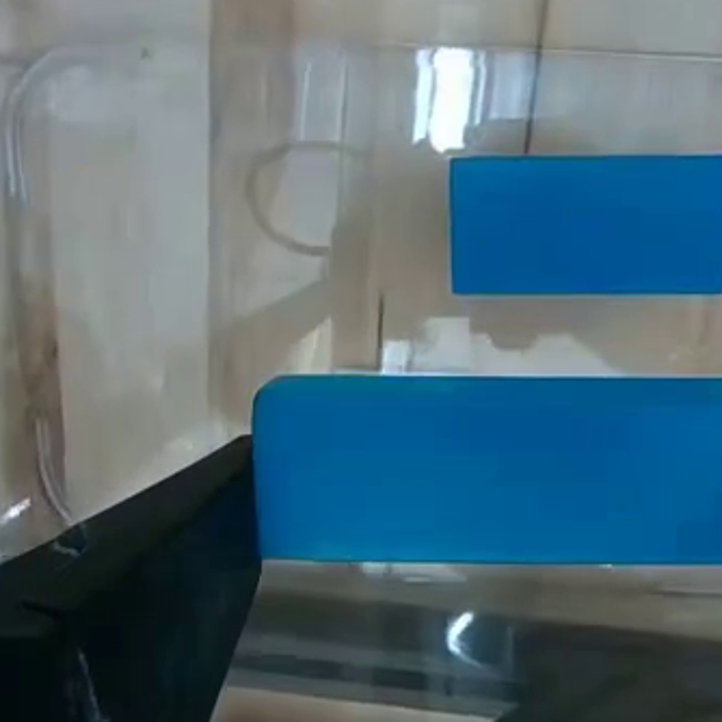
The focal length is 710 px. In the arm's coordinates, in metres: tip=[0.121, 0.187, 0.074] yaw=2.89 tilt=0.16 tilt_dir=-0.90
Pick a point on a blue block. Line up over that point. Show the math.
Blue block: pixel (528, 470)
Spot straight below the gripper: (534, 470)
Offset right in the picture ≈ -0.001 m
Offset up in the picture ≈ 0.006 m
Picture right, in the arm's axes = (cos(yaw), sin(yaw)) = (cos(2.89), sin(2.89)) = (-0.969, 0.249)
Picture up, in the arm's axes = (-sin(yaw), cos(yaw)) = (-0.249, -0.969)
Move = offset right × picture right + offset up × picture up = -0.001 × (-0.969, 0.249) + 0.006 × (-0.249, -0.969) = (-0.001, -0.006) m
New position = tip + move = (0.121, 0.187) + (-0.001, -0.006) = (0.120, 0.181) m
Distance to move = √((-0.001)² + (-0.006)²) = 0.006 m
Lined up before moving (within 0.02 m)? 0.006 < 0.02, so yes
